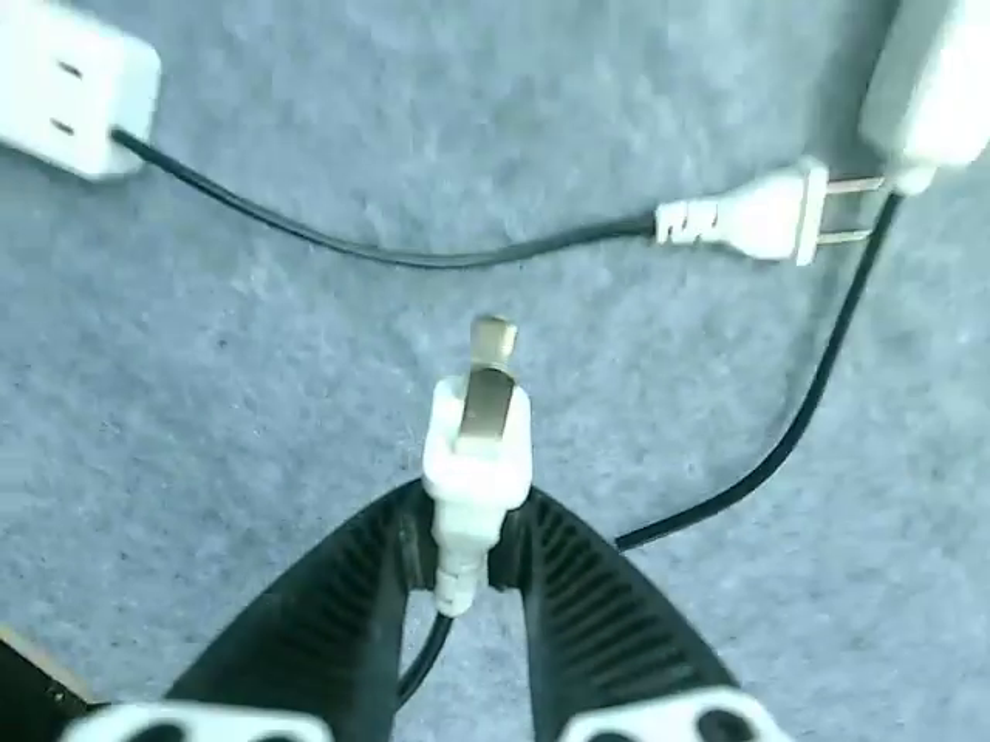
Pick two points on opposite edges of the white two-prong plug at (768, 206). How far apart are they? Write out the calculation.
True size ≈ 2.1 cm
Endpoints: (759, 177), (785, 258)
Apparent size = √((785 − 759)² + (258 − 177)²) = 85 px
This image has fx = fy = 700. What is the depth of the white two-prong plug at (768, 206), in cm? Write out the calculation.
Depth = focal length × true size / apparent size = 700 × 2.1 / 85 = 17.3 cm
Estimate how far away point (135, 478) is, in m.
0.209
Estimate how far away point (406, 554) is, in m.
0.111
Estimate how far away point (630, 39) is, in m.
0.161
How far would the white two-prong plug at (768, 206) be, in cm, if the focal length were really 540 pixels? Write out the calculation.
Depth = focal length × true size / apparent size = 540 × 2.1 / 85 = 13.3 cm
